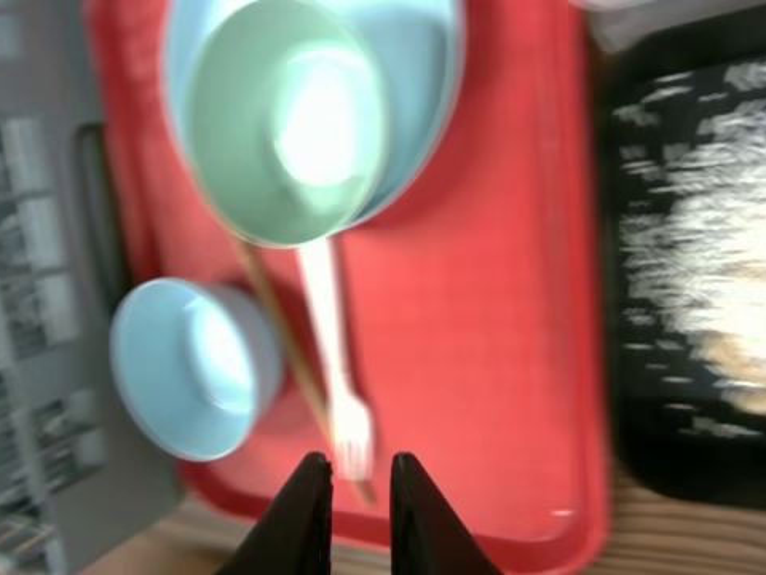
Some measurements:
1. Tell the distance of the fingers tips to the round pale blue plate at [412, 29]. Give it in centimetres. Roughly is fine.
23
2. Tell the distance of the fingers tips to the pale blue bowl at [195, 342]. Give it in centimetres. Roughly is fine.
31
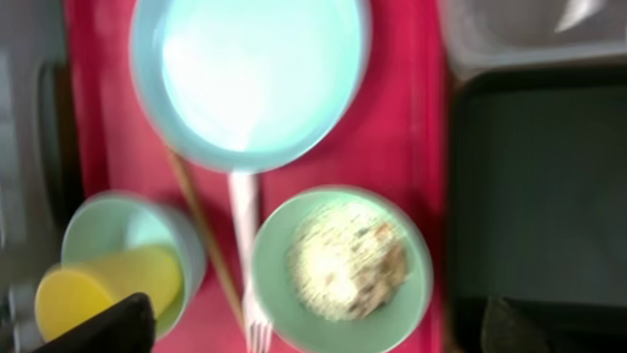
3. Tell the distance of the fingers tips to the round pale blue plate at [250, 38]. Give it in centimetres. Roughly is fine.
25
